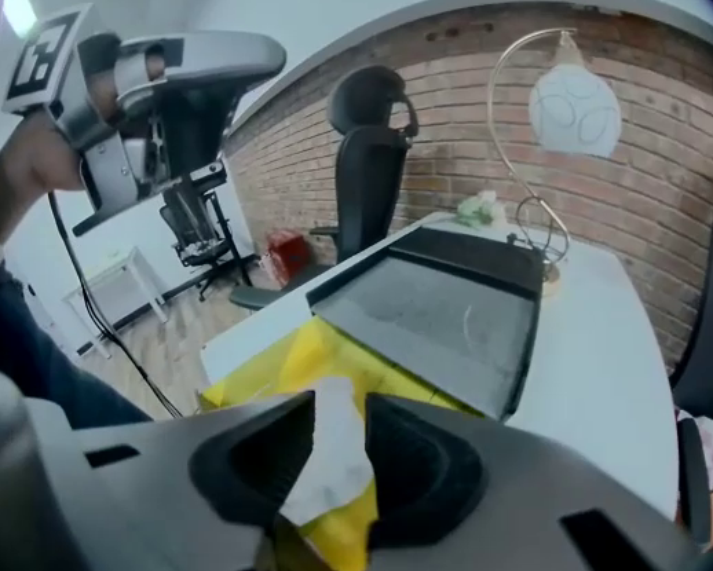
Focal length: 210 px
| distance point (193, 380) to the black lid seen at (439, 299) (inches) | 56.3 |
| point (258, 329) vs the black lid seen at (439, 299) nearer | black lid seen at (439, 299) |
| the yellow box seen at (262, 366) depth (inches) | 7.3 |
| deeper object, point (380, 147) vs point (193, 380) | point (193, 380) |
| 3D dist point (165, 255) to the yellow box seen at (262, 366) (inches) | 99.6 |
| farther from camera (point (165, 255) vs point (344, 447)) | point (165, 255) |
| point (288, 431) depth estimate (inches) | 2.9 |
